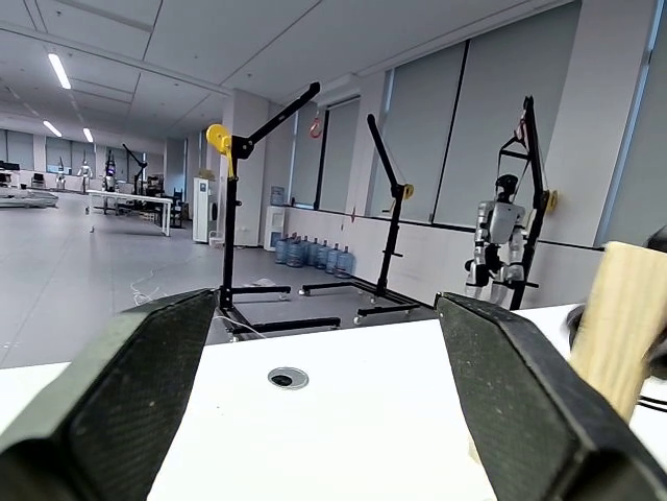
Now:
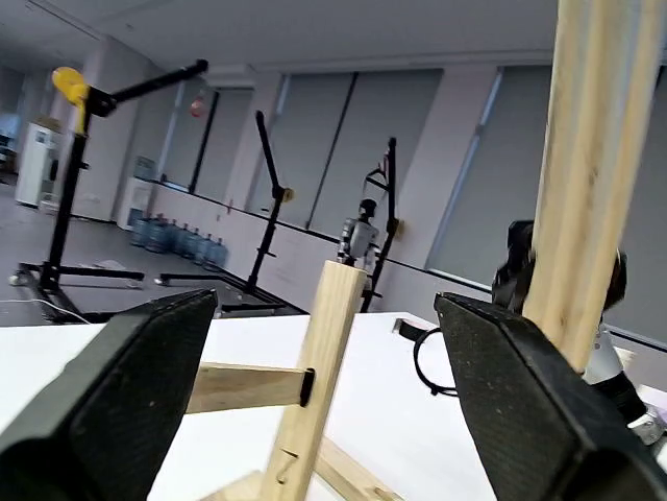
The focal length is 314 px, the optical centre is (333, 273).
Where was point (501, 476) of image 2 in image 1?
on the gripper
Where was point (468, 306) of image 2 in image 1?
on the gripper
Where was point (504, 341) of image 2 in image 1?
on the gripper
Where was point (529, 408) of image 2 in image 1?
on the gripper
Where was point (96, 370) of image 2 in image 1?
on the gripper
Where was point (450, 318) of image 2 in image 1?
on the gripper
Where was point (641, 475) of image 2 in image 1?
on the gripper
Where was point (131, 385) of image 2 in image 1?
on the gripper
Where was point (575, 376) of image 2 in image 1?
on the gripper
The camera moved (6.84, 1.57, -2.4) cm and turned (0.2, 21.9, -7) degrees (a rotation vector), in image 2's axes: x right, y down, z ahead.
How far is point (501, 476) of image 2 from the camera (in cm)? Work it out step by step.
In image 1: it moves with the camera, so can't triangulate
Depth by eye ≈ 6.3 cm
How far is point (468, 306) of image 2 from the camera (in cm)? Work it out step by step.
In image 1: it moves with the camera, so can't triangulate
Depth by eye ≈ 8.0 cm
